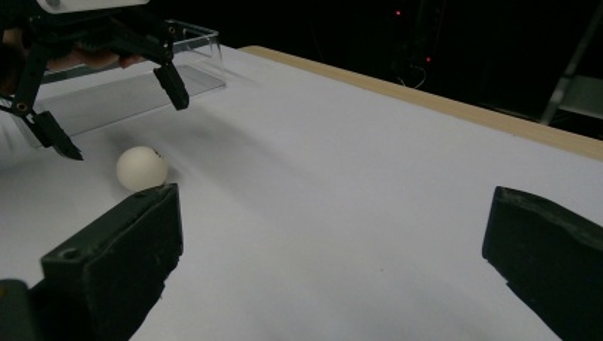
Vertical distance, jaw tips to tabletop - 99 millimeters
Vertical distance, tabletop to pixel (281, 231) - 0 millimeters
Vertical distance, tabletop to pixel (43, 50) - 121 millimeters
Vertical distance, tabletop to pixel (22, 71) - 111 millimeters
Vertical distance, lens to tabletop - 174 millimeters
